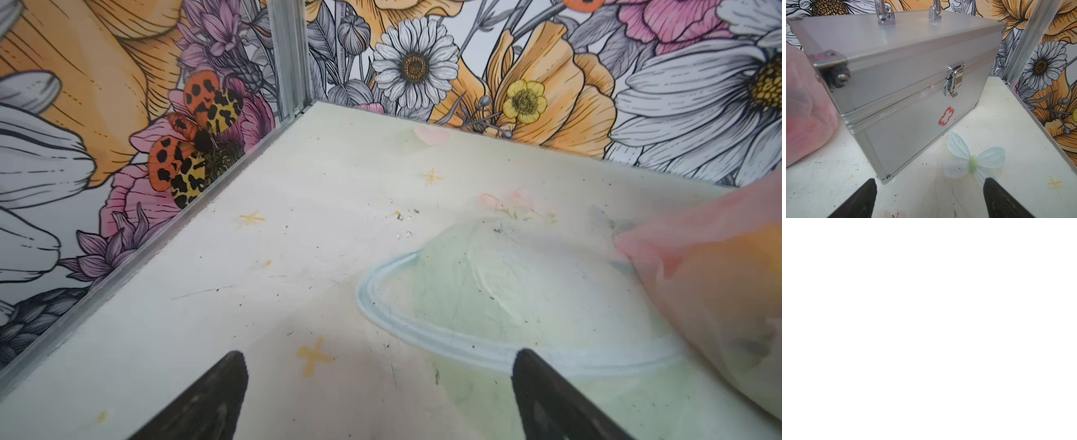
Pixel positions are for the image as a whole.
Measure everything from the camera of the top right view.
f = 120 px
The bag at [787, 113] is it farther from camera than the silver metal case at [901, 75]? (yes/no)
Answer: yes
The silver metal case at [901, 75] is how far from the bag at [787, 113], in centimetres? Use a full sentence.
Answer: Measured in 3D, the distance from the bag at [787, 113] to the silver metal case at [901, 75] is 17.5 cm.
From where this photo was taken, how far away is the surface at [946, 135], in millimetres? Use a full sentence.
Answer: The z-distance from the camera to the surface at [946, 135] is 237 mm.
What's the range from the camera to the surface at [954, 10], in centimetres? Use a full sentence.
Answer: The surface at [954, 10] has a depth from the camera of 35.0 cm.
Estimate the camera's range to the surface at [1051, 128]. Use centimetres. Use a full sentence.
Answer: In camera coordinates, the surface at [1051, 128] has a depth of 32.7 cm.
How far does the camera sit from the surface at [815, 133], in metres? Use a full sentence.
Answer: The range from the camera to the surface at [815, 133] is 0.185 m.
